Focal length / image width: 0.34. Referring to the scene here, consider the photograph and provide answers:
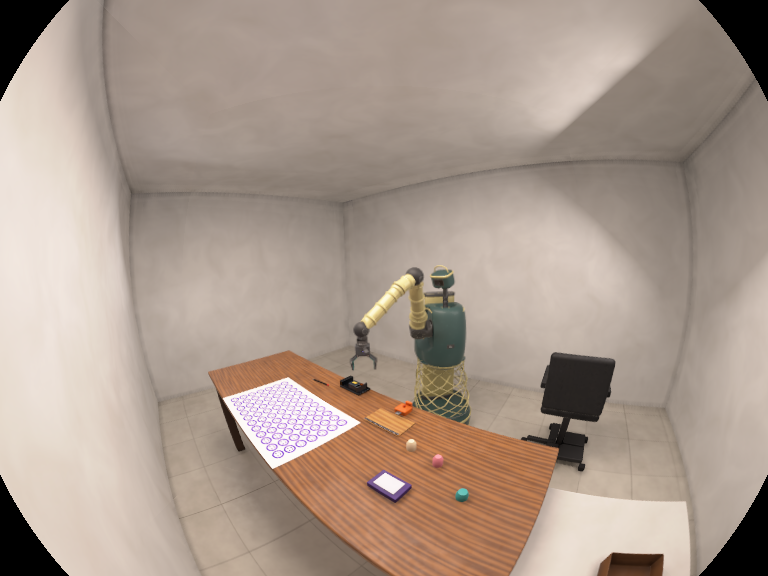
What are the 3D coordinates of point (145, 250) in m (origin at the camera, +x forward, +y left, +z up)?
(1.982, 2.669, 0.420)

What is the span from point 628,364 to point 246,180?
4473 millimetres

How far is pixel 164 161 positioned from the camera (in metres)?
1.406

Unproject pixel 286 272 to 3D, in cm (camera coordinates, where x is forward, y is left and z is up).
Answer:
(345.0, 137.5, 21.9)

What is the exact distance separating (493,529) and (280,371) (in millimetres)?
1621

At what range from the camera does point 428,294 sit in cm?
206.2

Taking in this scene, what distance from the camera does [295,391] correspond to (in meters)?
1.403

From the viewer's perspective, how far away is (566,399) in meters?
1.223

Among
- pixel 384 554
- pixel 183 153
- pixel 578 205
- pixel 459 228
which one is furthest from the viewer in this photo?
pixel 459 228

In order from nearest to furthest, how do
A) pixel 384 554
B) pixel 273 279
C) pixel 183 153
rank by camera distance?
pixel 384 554, pixel 183 153, pixel 273 279

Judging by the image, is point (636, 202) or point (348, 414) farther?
point (636, 202)

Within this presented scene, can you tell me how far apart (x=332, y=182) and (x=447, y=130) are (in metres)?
1.703

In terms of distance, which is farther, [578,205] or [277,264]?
[277,264]

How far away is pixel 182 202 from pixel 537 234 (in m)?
3.954

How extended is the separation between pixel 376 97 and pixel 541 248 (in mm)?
2052

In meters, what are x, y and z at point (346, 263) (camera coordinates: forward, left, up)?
(4.227, 0.622, 0.406)

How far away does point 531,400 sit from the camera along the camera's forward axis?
7.317 feet

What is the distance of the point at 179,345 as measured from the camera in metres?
2.333

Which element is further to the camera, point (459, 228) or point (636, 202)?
point (459, 228)

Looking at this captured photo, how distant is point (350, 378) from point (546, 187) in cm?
248.8

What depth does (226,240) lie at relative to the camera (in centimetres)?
276.1

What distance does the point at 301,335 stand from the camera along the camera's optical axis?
367.8cm

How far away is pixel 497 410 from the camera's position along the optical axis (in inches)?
85.76
